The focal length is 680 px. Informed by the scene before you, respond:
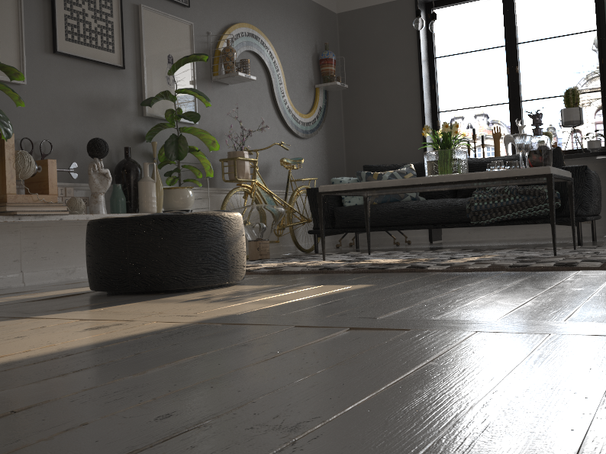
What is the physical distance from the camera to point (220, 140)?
557 centimetres

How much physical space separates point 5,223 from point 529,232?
4950 millimetres

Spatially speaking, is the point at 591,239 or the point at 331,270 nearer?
the point at 331,270

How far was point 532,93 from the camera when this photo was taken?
36.1 m

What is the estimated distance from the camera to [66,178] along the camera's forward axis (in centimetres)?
419

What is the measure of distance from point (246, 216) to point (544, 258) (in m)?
2.32

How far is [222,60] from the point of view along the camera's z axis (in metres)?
5.52

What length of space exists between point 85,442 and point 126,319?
1241 millimetres

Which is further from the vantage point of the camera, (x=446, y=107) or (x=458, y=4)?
(x=446, y=107)

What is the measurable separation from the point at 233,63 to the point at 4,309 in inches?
130

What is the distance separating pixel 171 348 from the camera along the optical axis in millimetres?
1519

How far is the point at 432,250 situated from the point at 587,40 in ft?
112

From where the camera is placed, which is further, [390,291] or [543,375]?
[390,291]

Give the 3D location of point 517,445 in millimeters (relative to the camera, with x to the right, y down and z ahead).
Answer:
(241, 246, 766)

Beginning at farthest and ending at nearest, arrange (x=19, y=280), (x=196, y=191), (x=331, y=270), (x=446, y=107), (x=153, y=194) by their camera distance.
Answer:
(x=446, y=107) → (x=196, y=191) → (x=153, y=194) → (x=19, y=280) → (x=331, y=270)

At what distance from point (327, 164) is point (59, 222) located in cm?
353

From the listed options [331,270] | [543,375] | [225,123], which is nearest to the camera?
[543,375]

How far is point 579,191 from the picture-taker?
475cm

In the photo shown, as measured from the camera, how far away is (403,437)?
0.82 meters

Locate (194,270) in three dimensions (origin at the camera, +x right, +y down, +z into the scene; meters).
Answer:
(-0.46, 0.18, 2.90)

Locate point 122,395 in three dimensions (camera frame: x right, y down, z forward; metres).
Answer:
(-0.29, 0.27, 1.11)

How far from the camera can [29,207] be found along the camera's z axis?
11.8 ft

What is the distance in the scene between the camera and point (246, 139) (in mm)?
5589
